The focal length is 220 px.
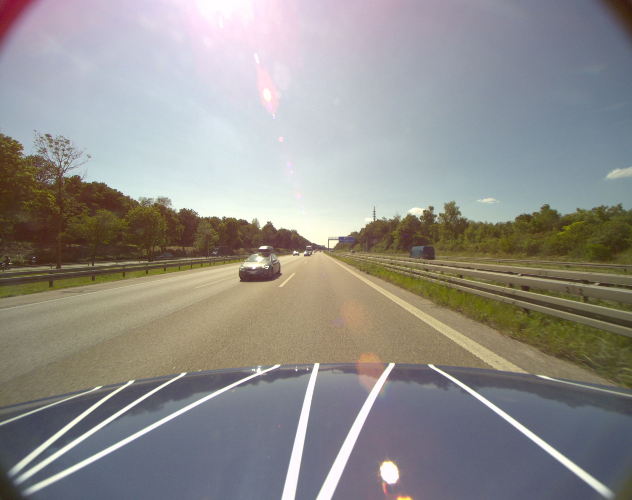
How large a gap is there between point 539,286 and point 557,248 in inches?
1342

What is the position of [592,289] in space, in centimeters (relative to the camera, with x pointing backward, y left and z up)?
(-521, -647, -86)

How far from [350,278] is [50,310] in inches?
445

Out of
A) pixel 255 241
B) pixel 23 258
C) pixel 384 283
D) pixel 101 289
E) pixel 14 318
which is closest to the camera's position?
pixel 14 318

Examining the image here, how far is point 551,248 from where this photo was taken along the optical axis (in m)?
29.8

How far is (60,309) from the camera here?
7.09m

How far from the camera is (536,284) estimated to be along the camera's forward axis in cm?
676

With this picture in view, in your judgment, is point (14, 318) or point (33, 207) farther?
point (33, 207)

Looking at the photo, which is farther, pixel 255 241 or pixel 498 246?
pixel 255 241

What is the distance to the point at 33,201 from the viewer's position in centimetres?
1776

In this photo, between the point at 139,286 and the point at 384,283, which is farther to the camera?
the point at 139,286

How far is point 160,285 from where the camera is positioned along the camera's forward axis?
11.9 metres

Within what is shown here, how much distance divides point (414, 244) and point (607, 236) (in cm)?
4282

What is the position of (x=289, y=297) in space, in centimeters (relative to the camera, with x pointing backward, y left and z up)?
(-793, 101, -160)

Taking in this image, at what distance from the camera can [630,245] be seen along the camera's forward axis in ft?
77.3

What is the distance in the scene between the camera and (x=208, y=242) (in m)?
48.3

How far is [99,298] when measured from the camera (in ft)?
28.3

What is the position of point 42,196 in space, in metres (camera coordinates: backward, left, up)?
(-17.55, 21.72, 4.39)

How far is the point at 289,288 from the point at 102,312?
6.00 m

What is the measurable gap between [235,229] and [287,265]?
128ft

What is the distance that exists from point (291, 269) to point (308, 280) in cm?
741

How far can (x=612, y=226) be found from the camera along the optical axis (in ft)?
84.0

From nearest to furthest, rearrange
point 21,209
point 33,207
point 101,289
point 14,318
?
point 14,318 → point 101,289 → point 21,209 → point 33,207
